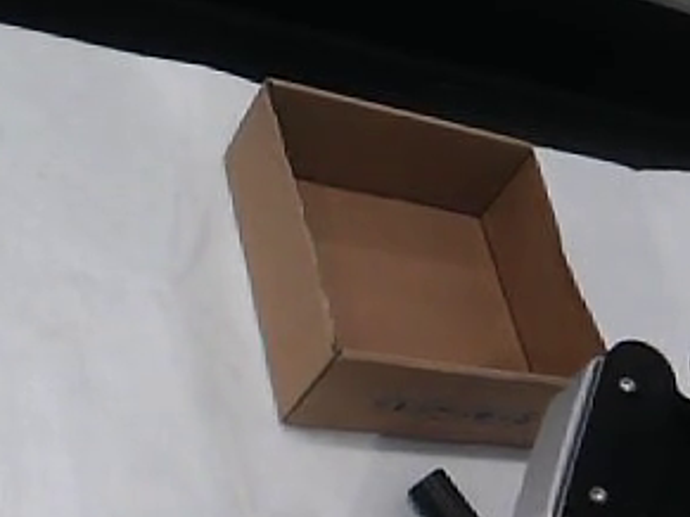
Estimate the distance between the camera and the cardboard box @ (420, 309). roughly 21.3 in
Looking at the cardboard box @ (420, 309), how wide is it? roughly 5.9 in
